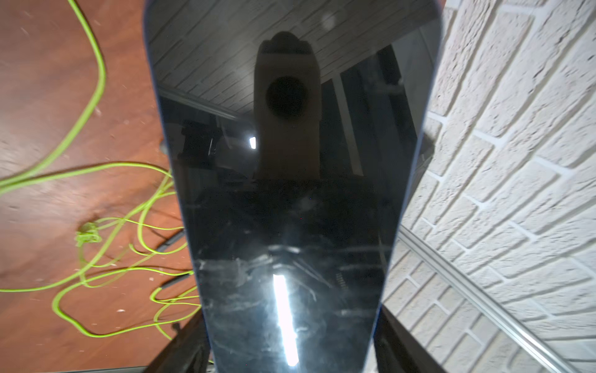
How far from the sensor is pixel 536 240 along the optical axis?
0.406 m

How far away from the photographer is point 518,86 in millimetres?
308

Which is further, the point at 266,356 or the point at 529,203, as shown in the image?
the point at 529,203

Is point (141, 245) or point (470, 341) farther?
point (470, 341)

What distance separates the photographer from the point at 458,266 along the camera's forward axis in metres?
0.620

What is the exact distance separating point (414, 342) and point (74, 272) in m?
0.294

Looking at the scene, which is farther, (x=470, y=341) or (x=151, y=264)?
(x=470, y=341)

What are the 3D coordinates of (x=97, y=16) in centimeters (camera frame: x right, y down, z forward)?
(-11.8, -9.9, 12.5)

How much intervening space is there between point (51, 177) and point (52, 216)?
36 millimetres

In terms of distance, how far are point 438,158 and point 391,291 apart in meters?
0.404

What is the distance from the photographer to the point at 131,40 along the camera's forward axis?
0.459 feet

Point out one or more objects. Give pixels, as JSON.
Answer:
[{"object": "phone", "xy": [290, 194]}]

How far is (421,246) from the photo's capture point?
27.10 inches

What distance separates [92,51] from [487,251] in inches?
29.31

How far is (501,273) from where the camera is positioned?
51.5cm

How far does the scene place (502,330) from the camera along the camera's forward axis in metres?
0.564

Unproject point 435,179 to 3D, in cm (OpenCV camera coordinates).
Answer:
(35.3, -2.9, 51.6)

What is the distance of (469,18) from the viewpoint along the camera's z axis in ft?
1.022
